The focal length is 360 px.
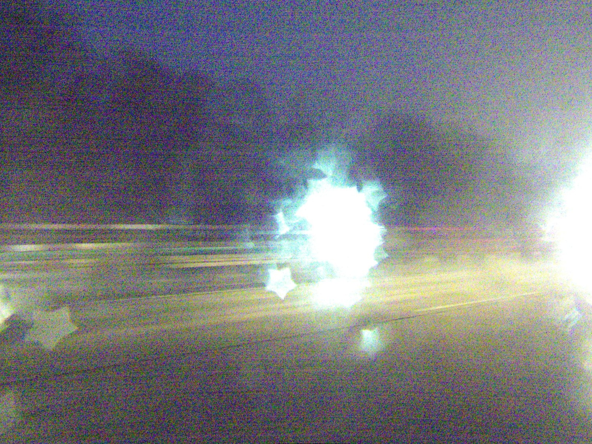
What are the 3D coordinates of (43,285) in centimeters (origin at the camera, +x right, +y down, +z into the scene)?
(-543, 131, 818)

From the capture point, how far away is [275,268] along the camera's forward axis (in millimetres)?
11062

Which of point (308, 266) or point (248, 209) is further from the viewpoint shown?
point (248, 209)

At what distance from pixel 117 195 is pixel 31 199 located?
6.25 metres

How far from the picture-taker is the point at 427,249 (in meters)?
13.7

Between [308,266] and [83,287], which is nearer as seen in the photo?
[83,287]

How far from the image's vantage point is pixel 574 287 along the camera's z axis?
28.1ft

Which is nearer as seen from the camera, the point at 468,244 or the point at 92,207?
the point at 468,244

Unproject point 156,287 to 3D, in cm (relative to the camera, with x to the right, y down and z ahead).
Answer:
(-337, 153, 904)

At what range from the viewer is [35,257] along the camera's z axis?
31.7ft

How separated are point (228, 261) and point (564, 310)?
7.61m

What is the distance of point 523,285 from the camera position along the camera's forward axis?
8958mm

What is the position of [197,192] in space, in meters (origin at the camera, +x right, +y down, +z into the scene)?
(-8.41, -2.43, 31.93)

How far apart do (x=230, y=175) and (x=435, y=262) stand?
2372cm

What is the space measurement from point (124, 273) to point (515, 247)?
16.3 m

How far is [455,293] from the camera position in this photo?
7.77m

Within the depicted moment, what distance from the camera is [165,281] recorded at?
914 centimetres

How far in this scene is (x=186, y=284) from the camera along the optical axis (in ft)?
29.5

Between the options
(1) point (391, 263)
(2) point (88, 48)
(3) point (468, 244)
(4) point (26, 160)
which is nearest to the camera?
(2) point (88, 48)

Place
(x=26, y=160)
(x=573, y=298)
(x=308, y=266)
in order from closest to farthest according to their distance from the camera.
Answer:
(x=573, y=298) → (x=308, y=266) → (x=26, y=160)

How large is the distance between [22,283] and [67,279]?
2.68ft

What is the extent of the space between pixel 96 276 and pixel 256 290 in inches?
155

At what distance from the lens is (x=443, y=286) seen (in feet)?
28.5
